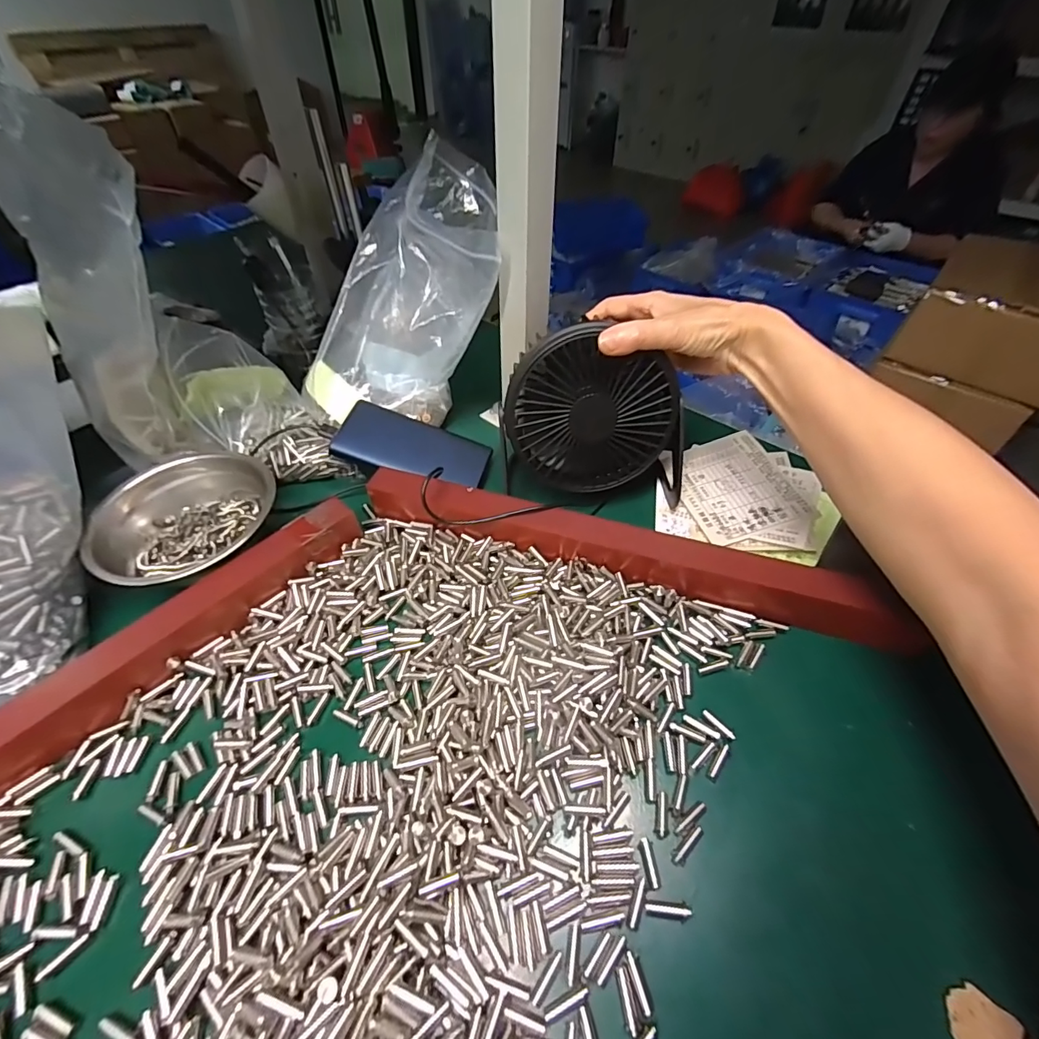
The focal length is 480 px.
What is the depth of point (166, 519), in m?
0.36
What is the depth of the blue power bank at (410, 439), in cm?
42.1
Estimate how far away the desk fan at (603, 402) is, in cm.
36.8
